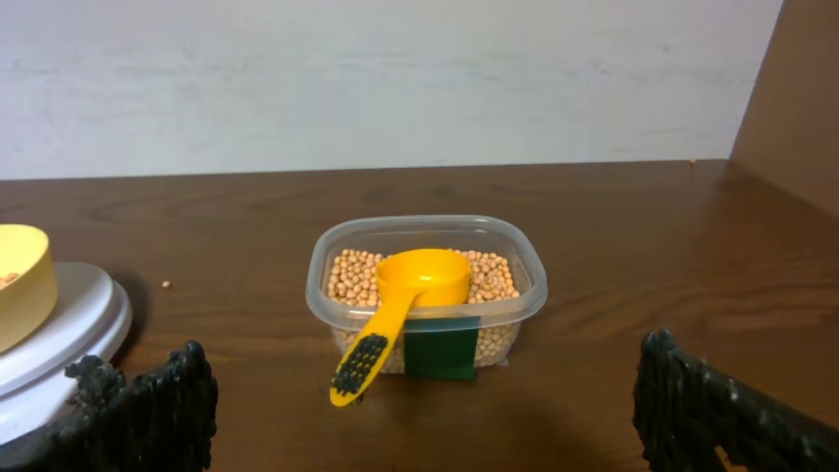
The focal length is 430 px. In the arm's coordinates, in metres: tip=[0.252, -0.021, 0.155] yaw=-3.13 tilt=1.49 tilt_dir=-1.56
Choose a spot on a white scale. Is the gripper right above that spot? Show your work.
White scale: pixel (85, 327)
Spot straight below the gripper: below the picture
Gap right in the picture ≈ -0.230 m
Gap up in the picture ≈ 0.156 m
Picture right, in the arm's axes = (cos(yaw), sin(yaw)) = (cos(-3.13), sin(-3.13)) = (-1.000, -0.012)
Picture up, in the arm's axes = (-sin(yaw), cos(yaw)) = (0.012, -1.000)
Move = gap right * picture right + gap up * picture up = -0.230 * (-1.000, -0.012) + 0.156 * (0.012, -1.000) = (0.232, -0.153) m
Target = tip + move = (0.252, -0.021) + (0.232, -0.153) = (0.484, -0.174) m
Length of the move = sqrt(0.232^2 + (-0.153)^2) = 0.278 m
Lined up (within 0.02 m)? 0.278 >= 0.02, so no
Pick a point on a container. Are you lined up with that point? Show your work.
Container: pixel (388, 235)
Spot straight below the gripper: below the picture
Gap right in the picture ≈ -0.023 m
Gap up in the picture ≈ 0.230 m
Picture right, in the arm's axes = (cos(yaw), sin(yaw)) = (cos(-3.13), sin(-3.13)) = (-1.000, -0.012)
Picture up, in the arm's axes = (-sin(yaw), cos(yaw)) = (0.012, -1.000)
Move = gap right * picture right + gap up * picture up = -0.023 * (-1.000, -0.012) + 0.230 * (0.012, -1.000) = (0.026, -0.230) m
Target = tip + move = (0.252, -0.021) + (0.026, -0.230) = (0.278, -0.251) m
Length of the move = sqrt(0.026^2 + (-0.230)^2) = 0.231 m
Lined up (within 0.02 m)? 0.231 >= 0.02, so no
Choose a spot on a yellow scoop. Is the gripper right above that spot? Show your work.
Yellow scoop: pixel (424, 274)
Spot straight below the gripper: below the picture
Gap right in the picture ≈ 0.004 m
Gap up in the picture ≈ 0.182 m
Picture right, in the arm's axes = (cos(yaw), sin(yaw)) = (cos(-3.13), sin(-3.13)) = (-1.000, -0.012)
Picture up, in the arm's axes = (-sin(yaw), cos(yaw)) = (0.012, -1.000)
Move = gap right * picture right + gap up * picture up = 0.004 * (-1.000, -0.012) + 0.182 * (0.012, -1.000) = (-0.002, -0.182) m
Target = tip + move = (0.252, -0.021) + (-0.002, -0.182) = (0.250, -0.203) m
Length of the move = sqrt((-0.002)^2 + (-0.182)^2) = 0.182 m
Lined up (within 0.02 m)? 0.182 >= 0.02, so no
